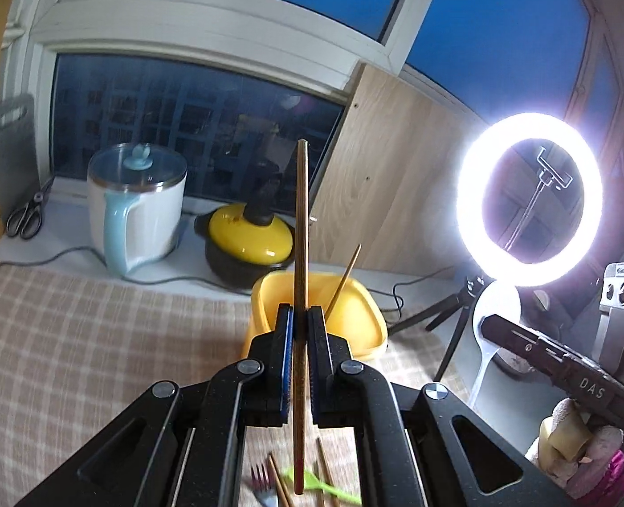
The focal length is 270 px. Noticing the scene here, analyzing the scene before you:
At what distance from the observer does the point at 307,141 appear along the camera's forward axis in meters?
0.54

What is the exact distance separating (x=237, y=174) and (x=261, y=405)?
54.9 centimetres

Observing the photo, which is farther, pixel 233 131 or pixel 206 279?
pixel 233 131

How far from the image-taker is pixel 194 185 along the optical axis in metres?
0.54

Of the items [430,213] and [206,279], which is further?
[430,213]

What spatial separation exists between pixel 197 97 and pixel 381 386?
0.54 meters

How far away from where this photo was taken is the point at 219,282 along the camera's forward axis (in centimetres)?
43.9

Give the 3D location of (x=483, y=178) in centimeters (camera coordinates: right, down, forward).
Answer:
(23.2, -9.7, 30.8)

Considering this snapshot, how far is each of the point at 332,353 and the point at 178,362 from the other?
0.967 feet

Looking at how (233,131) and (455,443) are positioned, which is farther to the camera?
(233,131)

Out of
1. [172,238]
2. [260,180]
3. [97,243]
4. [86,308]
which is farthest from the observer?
[260,180]

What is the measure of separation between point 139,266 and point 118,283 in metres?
0.05

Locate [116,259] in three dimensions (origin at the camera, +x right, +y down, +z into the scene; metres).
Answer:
(-0.265, 0.011, 0.306)

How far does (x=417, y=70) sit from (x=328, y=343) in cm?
61.8

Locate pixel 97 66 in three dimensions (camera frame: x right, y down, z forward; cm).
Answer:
(-40.5, -35.4, 30.6)

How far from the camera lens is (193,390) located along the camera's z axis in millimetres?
70

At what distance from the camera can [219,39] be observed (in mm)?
318

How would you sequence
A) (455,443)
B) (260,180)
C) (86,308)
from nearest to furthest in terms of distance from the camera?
1. (455,443)
2. (86,308)
3. (260,180)

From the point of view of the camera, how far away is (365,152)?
481 mm

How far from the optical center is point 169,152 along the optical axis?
404mm

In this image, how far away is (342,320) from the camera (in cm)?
34.5

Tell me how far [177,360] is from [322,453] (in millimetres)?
219

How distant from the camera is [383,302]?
575 mm
